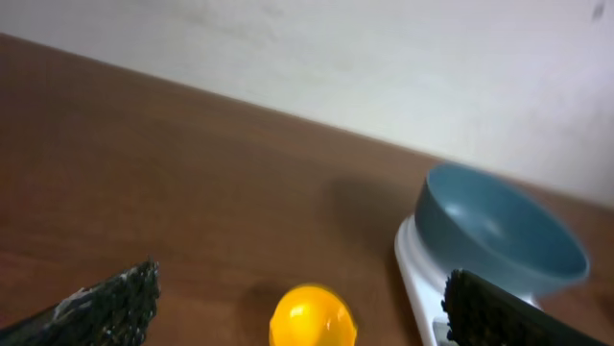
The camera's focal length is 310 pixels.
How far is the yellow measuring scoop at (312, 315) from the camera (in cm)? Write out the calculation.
Actual size ~ 6.2 cm
Opposite edges: (273, 315), (350, 315)
Size in the image = 350 - 273 = 77 px
Distance = focal length * actual size / size in the image = 310 * 6.2 / 77 = 25.0 cm
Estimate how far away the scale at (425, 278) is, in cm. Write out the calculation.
Actual size ~ 4.2 cm
Opposite edges: (405, 289), (446, 276)
Size in the image = sqrt((446 - 405)**2 + (289 - 276)**2) = 43 px
Distance = focal length * actual size / size in the image = 310 * 4.2 / 43 = 30.3 cm
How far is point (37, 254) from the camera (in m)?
0.246
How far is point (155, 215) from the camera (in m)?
0.315
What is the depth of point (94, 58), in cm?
56.1
